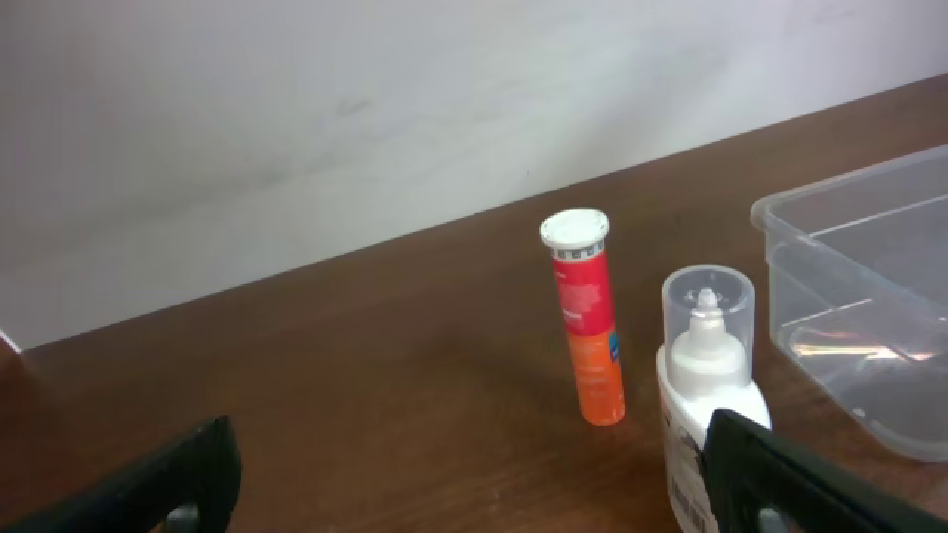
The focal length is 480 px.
**Is the white bottle right or left of the gripper's fingertips from this viewpoint?**
Right

**Tell me if the gripper is on the right or left side of the white cap at column 573, row 228 as shown in the photo.**
Left

**In the image, does the white cap at column 573, row 228 appear up or down from the white bottle?**
Up

